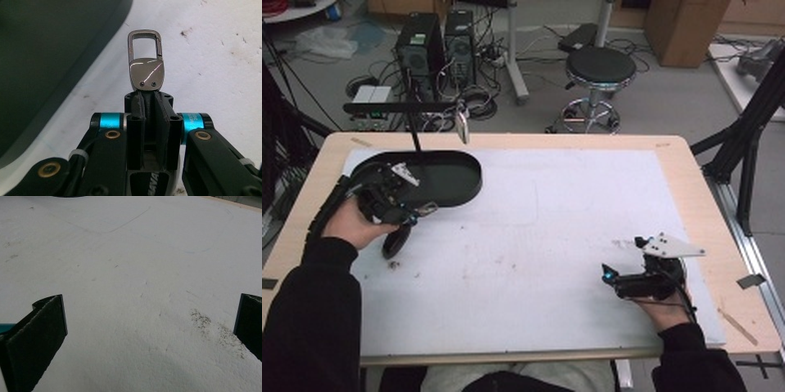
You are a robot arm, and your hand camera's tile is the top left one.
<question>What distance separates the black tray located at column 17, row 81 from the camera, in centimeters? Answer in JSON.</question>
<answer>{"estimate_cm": 18.2}</answer>
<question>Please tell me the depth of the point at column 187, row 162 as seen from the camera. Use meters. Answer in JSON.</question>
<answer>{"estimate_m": 0.075}</answer>
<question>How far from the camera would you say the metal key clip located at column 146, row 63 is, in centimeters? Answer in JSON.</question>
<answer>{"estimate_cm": 9.7}</answer>
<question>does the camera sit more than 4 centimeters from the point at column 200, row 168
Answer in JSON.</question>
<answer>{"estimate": true}</answer>
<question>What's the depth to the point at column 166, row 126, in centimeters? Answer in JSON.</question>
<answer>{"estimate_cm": 8.0}</answer>
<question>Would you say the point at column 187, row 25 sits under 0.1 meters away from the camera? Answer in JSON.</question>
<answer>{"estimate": false}</answer>
